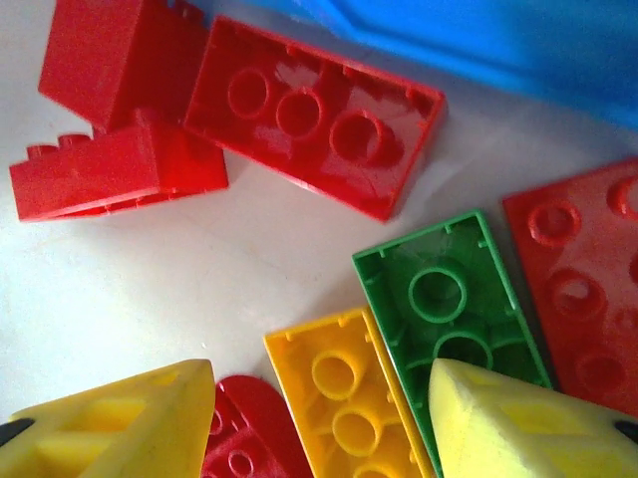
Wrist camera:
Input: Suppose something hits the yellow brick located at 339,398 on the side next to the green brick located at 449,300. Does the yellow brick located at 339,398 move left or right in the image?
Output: left
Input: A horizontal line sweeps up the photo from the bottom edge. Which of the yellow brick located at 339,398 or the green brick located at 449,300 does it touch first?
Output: the yellow brick
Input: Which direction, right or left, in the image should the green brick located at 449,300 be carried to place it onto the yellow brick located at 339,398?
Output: left
